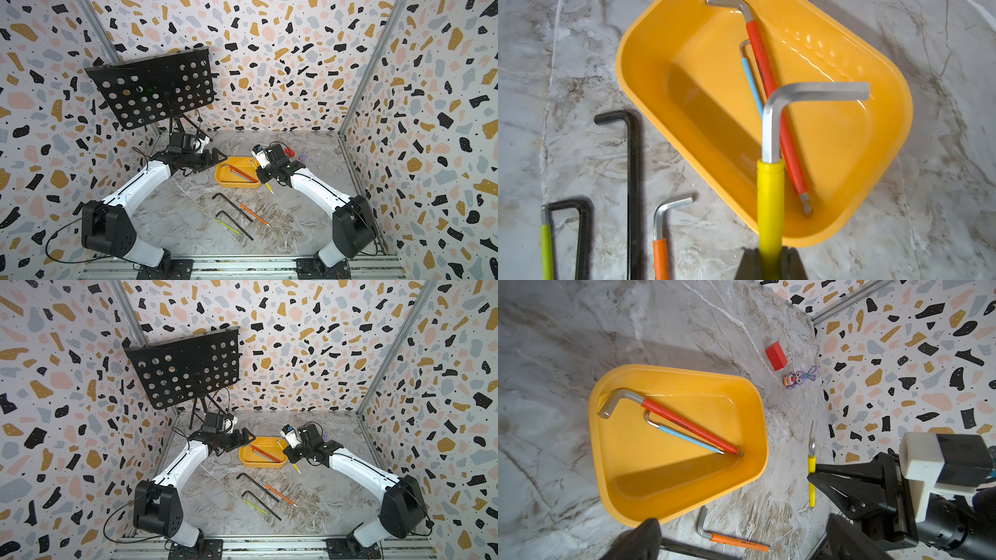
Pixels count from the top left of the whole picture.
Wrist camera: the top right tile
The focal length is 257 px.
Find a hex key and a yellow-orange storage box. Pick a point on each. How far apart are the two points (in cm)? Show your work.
Hex key: at (771, 198), depth ≈ 8.6 cm
Yellow-orange storage box: at (665, 4), depth ≈ 24.9 cm
Gap across the image ≈ 16.3 cm
Depth gap = 24.9 − 8.6 = 16.3 cm
Straight-line distance = √(gap across the image² + depth gap²) = √(16.3² + 16.3²) = 23.1 cm
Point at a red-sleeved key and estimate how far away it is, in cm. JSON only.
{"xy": [769, 75], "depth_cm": 26.7}
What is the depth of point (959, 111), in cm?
25.5
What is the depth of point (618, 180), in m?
0.27
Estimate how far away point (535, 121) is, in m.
0.30
